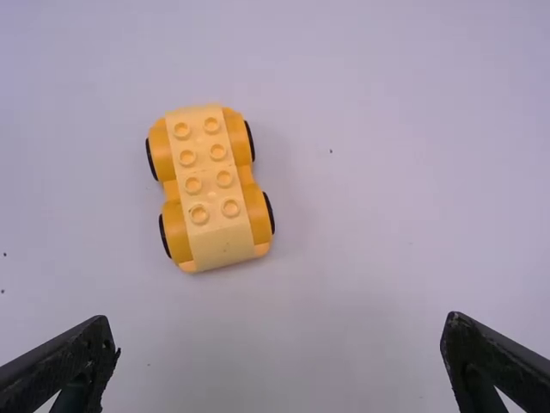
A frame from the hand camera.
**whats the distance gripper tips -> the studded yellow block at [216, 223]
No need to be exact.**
3 inches.

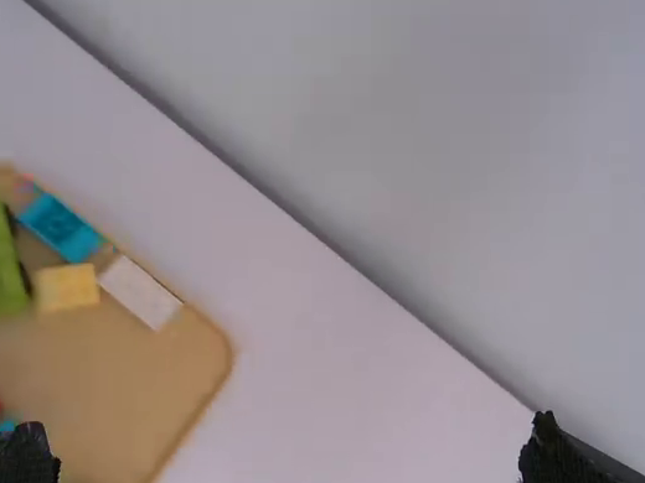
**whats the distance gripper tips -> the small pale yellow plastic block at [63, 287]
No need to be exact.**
13 inches.

